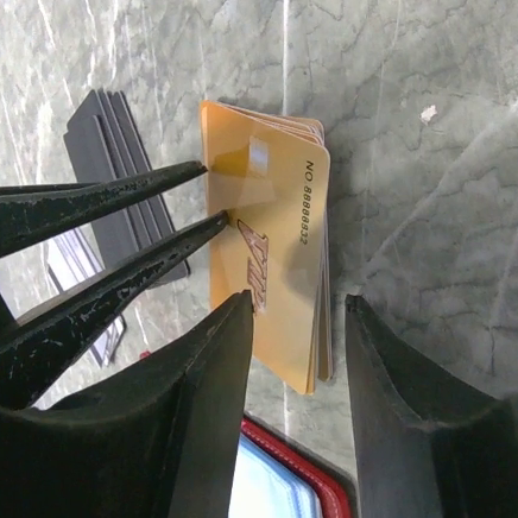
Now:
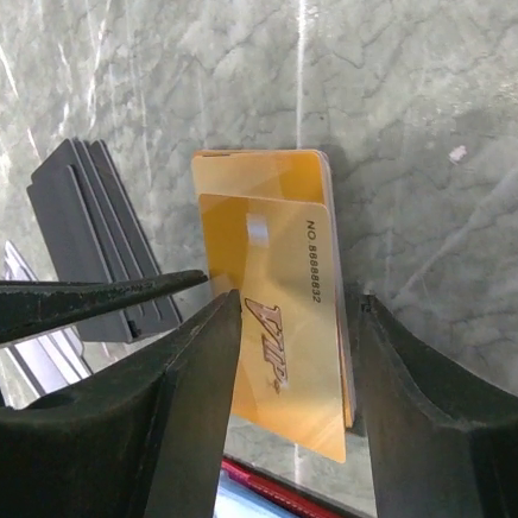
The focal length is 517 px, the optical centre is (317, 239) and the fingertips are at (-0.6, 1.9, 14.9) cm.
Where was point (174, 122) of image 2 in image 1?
[179, 75]
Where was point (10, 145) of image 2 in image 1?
[50, 94]
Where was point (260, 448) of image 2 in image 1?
[256, 398]
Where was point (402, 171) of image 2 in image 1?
[376, 131]
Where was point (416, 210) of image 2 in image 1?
[389, 172]
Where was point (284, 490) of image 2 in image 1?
[276, 440]
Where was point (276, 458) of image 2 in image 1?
[268, 409]
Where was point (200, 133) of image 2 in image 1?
[201, 86]
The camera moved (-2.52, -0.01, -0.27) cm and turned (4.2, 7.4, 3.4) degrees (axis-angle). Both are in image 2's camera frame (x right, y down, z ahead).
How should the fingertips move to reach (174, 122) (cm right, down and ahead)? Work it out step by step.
Match in image 1: (179, 75)
Lens distortion: small
Without the rotation = (179, 75) rotated by (-4.2, -7.4, -3.4) degrees = (99, 120)
Parallax in x = 99 - 174 = -75 px
Pixels from centre = 99 - 317 = -218 px
Depth = (focal length * move right - pixels from centre * move ahead) / parallax = (517 * (-2.52) - (-218) * (-0.27)) / (-75) = (-1302.84 - 58.86) / (-75) = -1361.7 / (-75) = 18.2 cm
Right of the camera = (x - centre x) * depth / focal length = (174 - 317) * 18.2 / 517 = -5.0 cm
Down from the camera = (y - centre y) * depth / focal length = (122 - 239) * 18.2 / 517 = -4.1 cm
From the fingertips = (right, down, depth) - fingertips = (-5.0, -4.1, 18.2) - (-0.6, 1.9, 14.9) = (-4.4, -6.0, 3.3) cm
If I closed now, would that point be between the fingertips? no
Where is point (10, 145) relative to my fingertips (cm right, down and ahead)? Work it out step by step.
Match in image 1: (50, 94)
Lens distortion: small
Without the rotation = (50, 94) rotated by (-4.2, -7.4, -3.4) degrees = (-43, 143)
Parallax in x = -43 - 10 = -53 px
Pixels from centre = -43 - 317 = -360 px
Depth = (focal length * move right - pixels from centre * move ahead) / parallax = (517 * (-2.52) - (-360) * (-0.27)) / (-53) = (-1302.84 - 97.2) / (-53) = -1400.04 / (-53) = 26.4 cm
Right of the camera ~ -15.8 cm
Down from the camera ~ -4.9 cm
From the fingertips = (right, down, depth) - fingertips = (-15.8, -4.9, 26.4) - (-0.6, 1.9, 14.9) = (-15.2, -6.8, 11.5) cm
If I closed now, would that point be between the fingertips? no
